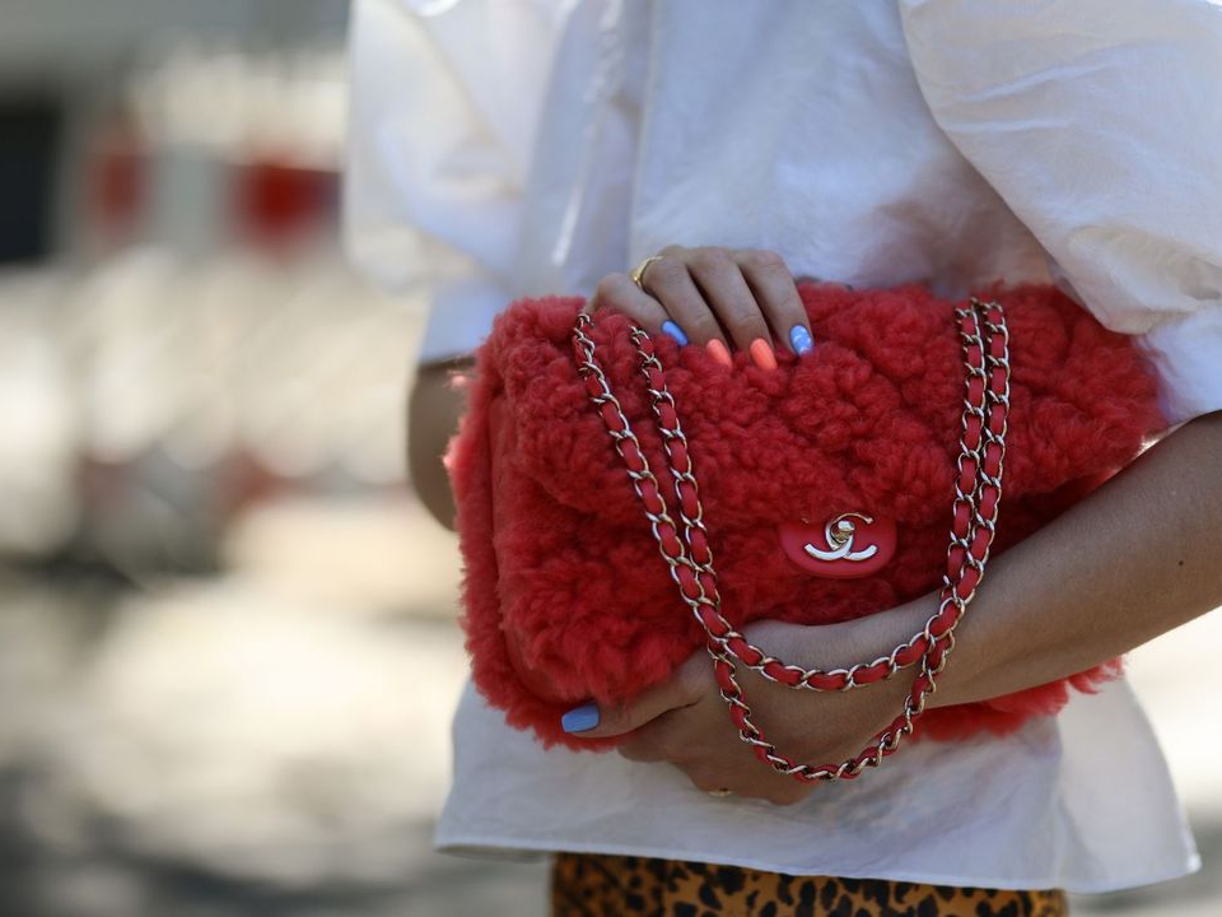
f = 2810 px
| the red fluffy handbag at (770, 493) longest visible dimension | 30.0 cm |
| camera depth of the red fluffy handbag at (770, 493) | 118.4 cm |
